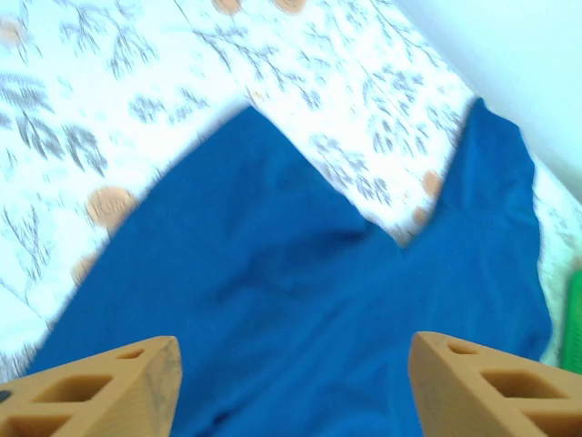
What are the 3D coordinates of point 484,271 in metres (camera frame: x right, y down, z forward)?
(0.221, 0.060, 0.399)

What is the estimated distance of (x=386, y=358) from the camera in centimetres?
32.0

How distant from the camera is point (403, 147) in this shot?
344 mm

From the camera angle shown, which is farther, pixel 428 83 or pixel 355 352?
pixel 428 83

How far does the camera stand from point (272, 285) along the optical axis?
0.265m

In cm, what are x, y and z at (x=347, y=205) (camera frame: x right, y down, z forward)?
(5.0, -1.1, 29.6)

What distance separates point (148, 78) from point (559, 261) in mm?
580

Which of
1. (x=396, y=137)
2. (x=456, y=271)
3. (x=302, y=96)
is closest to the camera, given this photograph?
(x=302, y=96)

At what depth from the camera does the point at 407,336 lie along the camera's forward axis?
335 millimetres

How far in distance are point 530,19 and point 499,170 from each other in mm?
153

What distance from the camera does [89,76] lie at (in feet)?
0.687

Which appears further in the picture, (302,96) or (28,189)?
(302,96)

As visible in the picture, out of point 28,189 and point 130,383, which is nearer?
point 130,383

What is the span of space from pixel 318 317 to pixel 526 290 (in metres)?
0.293

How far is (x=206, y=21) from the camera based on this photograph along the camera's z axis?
0.245 meters

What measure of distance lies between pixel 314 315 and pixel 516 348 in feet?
0.952

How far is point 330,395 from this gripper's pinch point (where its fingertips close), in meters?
0.226

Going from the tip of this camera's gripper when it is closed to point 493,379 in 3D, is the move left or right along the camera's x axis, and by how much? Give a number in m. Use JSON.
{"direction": "right", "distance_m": 0.039}

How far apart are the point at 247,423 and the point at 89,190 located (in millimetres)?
188

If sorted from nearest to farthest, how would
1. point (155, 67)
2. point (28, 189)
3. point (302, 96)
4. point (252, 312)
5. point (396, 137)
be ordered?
1. point (28, 189)
2. point (155, 67)
3. point (252, 312)
4. point (302, 96)
5. point (396, 137)

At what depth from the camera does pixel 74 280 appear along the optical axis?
0.206 metres

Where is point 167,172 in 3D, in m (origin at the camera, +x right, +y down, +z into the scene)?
(-0.078, -0.030, 0.232)

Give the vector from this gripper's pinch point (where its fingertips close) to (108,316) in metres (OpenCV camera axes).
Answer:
(-0.109, 0.024, 0.119)

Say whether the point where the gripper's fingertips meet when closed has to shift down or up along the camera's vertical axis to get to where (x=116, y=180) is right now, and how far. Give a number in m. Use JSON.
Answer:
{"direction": "up", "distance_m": 0.058}

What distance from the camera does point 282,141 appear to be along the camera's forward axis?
10.64 inches

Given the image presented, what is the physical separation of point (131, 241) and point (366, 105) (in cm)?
22.7

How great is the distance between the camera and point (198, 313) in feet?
0.780
